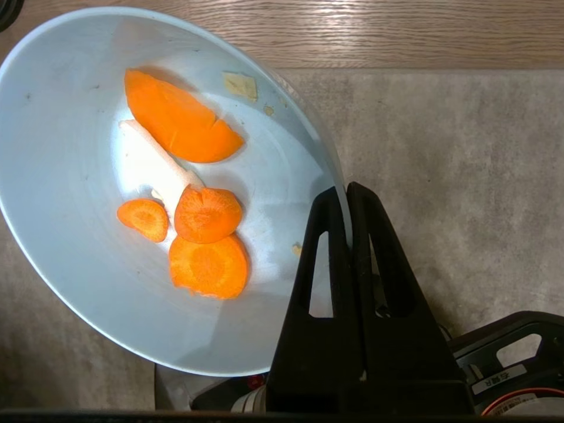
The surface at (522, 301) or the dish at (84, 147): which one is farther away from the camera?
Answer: The surface at (522, 301) is deeper.
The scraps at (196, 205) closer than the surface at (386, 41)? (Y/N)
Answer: Y.
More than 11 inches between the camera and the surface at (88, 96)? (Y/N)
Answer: N.
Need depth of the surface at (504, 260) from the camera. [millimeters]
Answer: Roughly 755 millimeters.
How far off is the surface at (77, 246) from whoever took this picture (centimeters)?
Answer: Depth: 15.2 centimeters.
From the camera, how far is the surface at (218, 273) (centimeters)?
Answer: It's about 15.0 centimeters away.
